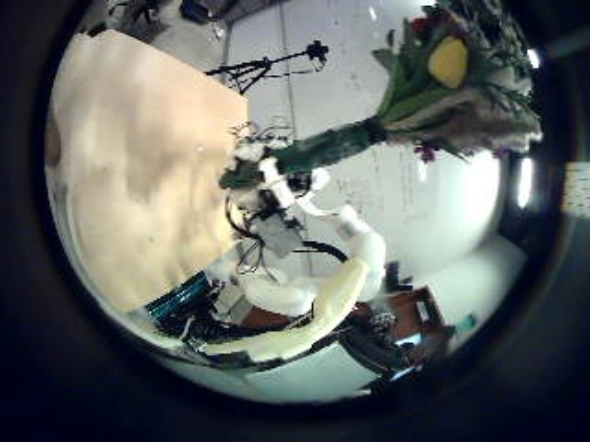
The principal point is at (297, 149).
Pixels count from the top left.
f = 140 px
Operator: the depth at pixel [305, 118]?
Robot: approx. 1165 mm
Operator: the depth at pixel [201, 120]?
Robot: approx. 479 mm
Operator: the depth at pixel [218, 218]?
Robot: approx. 481 mm
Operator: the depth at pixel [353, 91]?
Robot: approx. 1054 mm
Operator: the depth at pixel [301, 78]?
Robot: approx. 1191 mm
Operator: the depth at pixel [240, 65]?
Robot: approx. 819 mm
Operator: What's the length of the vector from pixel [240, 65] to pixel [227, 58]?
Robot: approx. 993 mm
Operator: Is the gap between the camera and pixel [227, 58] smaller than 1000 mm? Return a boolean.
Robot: false
